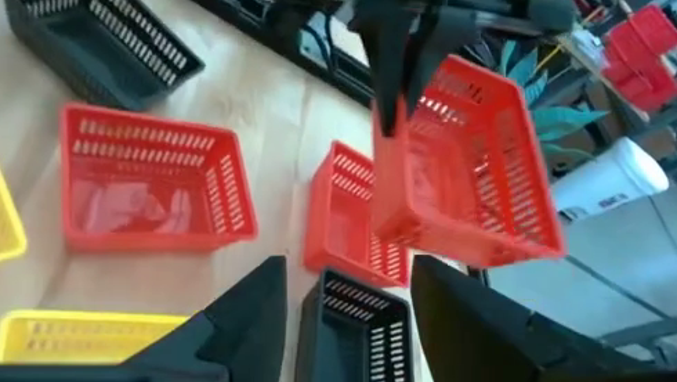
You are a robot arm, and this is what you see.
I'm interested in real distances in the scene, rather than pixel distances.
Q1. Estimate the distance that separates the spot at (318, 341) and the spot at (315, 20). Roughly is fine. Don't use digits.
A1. forty-six centimetres

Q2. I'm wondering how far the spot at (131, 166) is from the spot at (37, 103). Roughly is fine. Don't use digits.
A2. nine centimetres

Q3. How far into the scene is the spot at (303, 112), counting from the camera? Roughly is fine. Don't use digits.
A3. fifty-nine centimetres

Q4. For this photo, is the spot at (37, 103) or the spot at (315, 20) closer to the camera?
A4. the spot at (37, 103)

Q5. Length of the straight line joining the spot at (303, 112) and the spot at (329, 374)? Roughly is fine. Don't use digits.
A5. thirty-three centimetres

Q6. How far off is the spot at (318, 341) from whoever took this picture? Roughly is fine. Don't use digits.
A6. thirty-eight centimetres

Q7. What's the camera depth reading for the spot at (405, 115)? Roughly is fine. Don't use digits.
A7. twenty-eight centimetres

